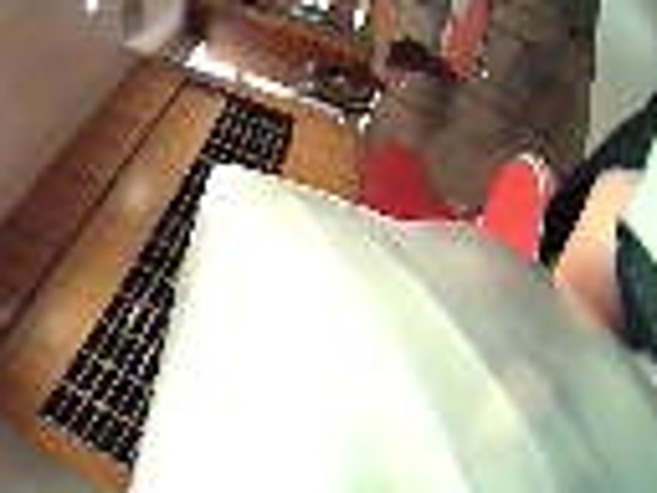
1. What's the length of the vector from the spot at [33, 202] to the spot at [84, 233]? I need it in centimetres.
roughly 59.1 cm
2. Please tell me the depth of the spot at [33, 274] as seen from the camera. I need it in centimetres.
roughly 254.9 cm
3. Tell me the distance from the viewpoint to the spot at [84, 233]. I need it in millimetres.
roughly 2922 mm
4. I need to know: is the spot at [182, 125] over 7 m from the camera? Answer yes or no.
no
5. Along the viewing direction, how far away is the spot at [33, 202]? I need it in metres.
roughly 2.801 m
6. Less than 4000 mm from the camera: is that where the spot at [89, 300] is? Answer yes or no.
yes
